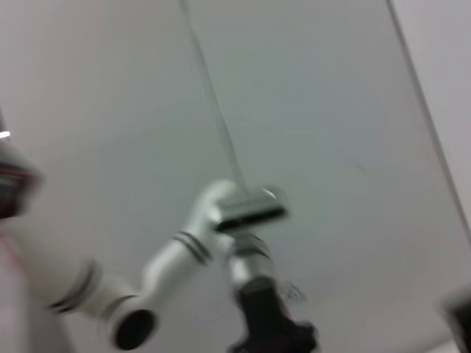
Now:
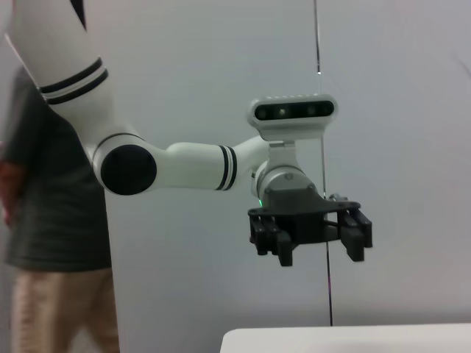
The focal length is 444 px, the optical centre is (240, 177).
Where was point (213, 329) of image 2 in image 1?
out of view
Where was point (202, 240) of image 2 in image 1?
out of view
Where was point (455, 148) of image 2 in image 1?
[381, 233]
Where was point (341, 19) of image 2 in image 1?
[263, 155]
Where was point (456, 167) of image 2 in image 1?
[387, 248]
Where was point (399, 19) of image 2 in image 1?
[307, 145]
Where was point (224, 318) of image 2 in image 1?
out of view
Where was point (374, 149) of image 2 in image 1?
[320, 251]
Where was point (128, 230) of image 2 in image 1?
out of view
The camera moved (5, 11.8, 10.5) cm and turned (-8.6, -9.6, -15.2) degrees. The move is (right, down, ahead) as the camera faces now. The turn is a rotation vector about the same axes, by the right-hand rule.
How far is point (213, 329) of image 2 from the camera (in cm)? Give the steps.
Match in image 1: out of view, so can't triangulate
Estimated depth ≈ 82.1 cm
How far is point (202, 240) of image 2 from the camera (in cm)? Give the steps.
Match in image 1: out of view, so can't triangulate
Estimated depth ≈ 80.4 cm
